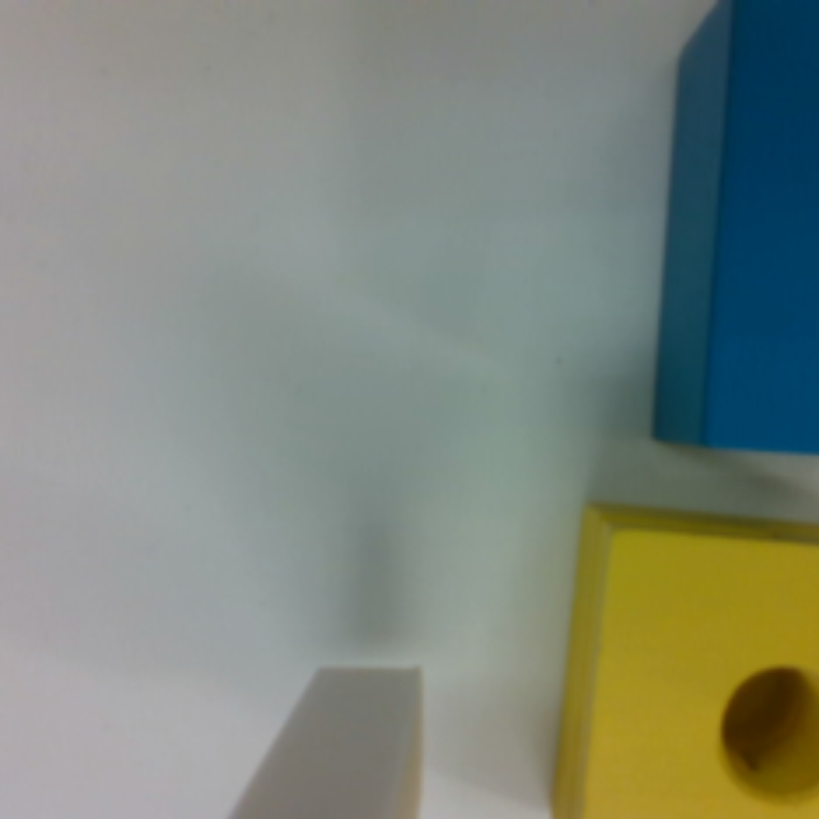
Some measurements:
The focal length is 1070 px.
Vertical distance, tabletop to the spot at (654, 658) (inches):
1
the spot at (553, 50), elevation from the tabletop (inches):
0
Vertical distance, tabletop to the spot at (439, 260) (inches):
0
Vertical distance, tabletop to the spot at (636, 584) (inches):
1
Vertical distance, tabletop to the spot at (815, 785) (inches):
1
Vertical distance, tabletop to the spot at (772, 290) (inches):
1
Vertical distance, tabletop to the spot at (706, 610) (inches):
1
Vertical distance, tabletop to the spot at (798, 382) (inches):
1
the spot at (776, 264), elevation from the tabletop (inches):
1
